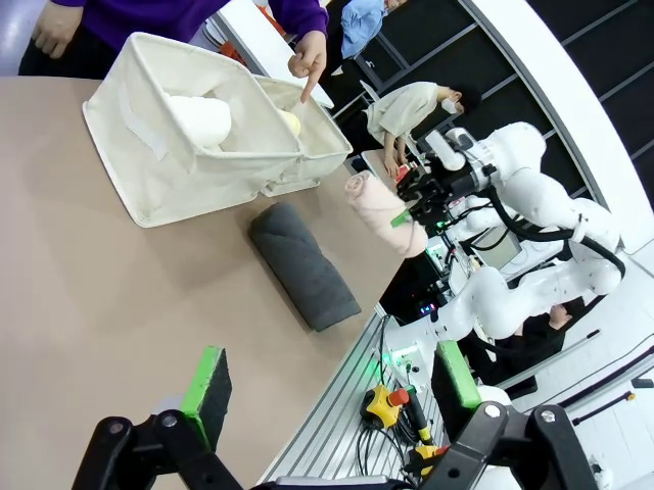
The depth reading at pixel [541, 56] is 335 centimeters.
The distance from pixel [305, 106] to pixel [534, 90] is 389 centimeters.
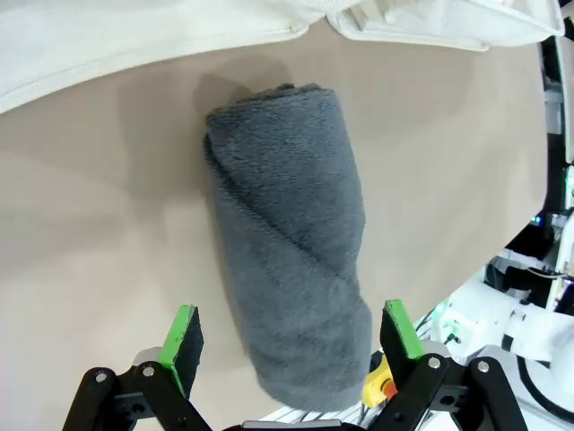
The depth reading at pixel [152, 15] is 15 centimeters.
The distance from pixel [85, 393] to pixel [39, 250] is 13 centimeters.
